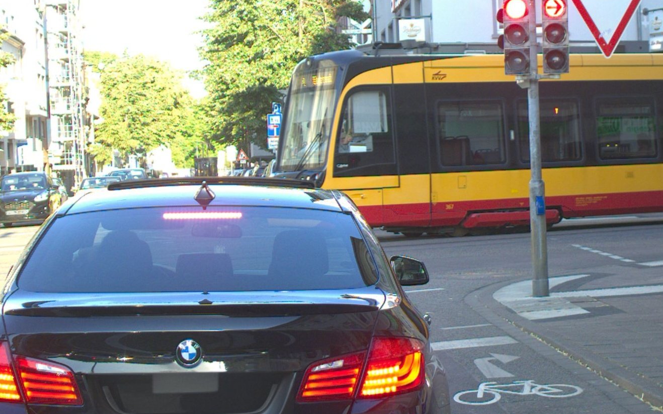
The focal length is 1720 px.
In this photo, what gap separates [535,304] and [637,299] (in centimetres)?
102

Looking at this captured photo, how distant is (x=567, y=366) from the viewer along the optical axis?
1237cm

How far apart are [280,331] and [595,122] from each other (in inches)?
1098

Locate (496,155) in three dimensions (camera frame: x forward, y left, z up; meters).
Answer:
(31.22, -2.99, 0.93)

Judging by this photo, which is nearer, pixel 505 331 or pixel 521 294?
pixel 505 331

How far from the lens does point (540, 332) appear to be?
14.9 meters

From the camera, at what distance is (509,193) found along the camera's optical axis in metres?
31.1

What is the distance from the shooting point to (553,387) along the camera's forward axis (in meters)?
11.3

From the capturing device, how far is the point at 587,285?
64.1 feet

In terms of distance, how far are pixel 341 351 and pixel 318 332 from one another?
0.10m

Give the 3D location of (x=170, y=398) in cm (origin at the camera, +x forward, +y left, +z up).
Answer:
(558, 52, -62)

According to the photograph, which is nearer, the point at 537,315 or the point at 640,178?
the point at 537,315

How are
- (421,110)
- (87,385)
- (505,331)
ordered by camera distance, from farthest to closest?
(421,110) → (505,331) → (87,385)

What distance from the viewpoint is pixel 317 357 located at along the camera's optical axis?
5614mm

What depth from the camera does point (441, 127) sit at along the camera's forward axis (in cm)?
3061

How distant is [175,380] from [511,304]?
1225 centimetres

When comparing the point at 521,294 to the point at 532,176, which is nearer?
the point at 521,294

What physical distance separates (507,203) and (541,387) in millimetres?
19888

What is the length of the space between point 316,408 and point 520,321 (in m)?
10.4

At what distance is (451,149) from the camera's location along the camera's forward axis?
30522 mm

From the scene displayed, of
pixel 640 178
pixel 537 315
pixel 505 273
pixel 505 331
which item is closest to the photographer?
pixel 505 331

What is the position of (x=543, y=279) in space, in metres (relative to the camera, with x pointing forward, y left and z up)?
(20.87, -2.55, -0.87)

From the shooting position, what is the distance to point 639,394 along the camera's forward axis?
10.9 meters
